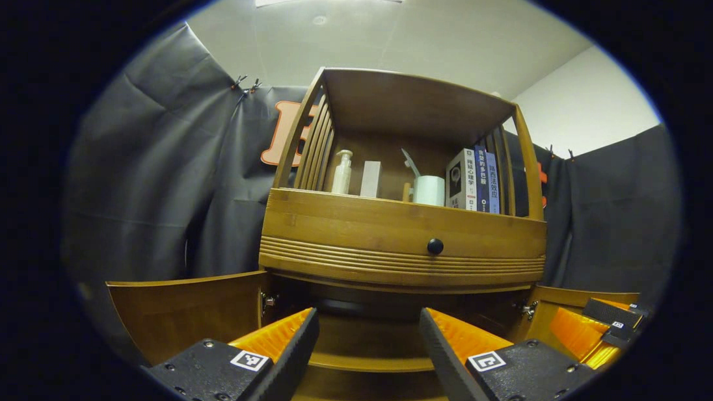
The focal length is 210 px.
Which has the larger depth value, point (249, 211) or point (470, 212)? point (249, 211)
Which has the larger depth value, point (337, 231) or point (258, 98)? point (258, 98)
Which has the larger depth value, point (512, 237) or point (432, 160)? point (432, 160)
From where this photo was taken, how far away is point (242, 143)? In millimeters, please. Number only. 744
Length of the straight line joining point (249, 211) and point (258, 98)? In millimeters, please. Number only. 592
